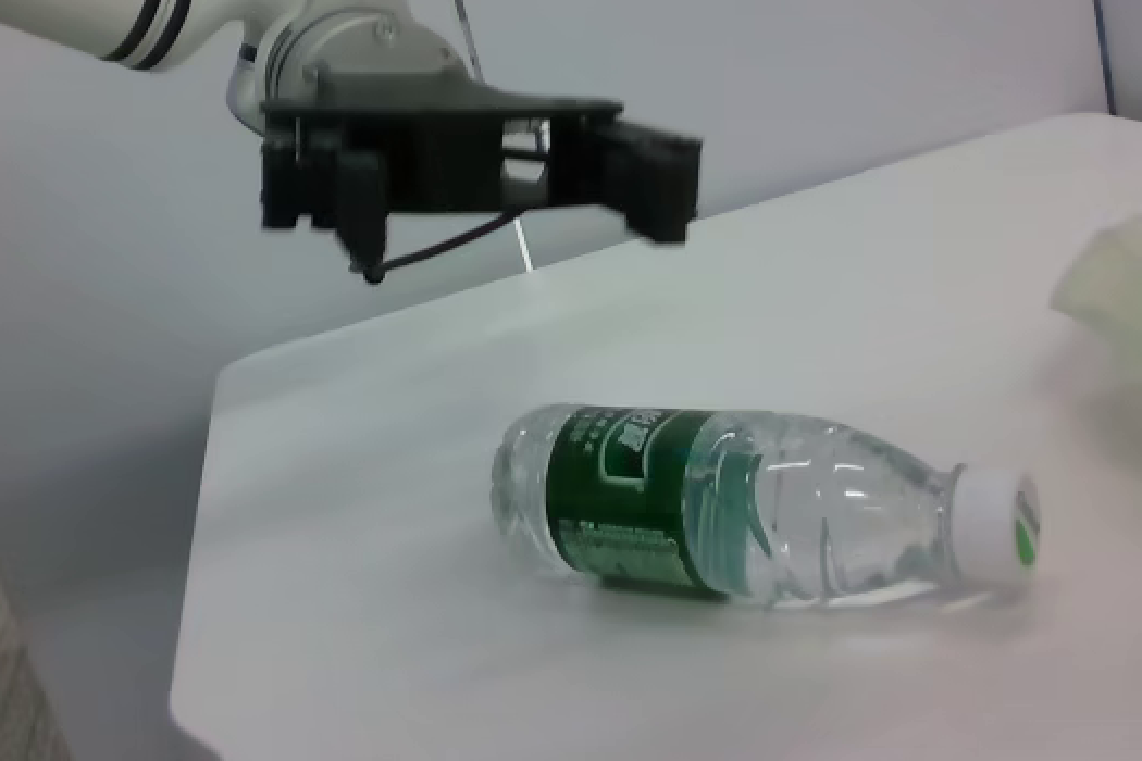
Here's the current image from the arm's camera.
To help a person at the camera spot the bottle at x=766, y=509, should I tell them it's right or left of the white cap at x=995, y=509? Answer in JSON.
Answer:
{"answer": "left"}
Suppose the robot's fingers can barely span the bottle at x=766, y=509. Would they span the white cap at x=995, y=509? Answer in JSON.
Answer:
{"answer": "yes"}
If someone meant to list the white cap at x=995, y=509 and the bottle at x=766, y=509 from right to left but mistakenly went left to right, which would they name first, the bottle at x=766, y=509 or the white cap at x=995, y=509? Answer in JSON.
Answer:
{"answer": "the bottle"}
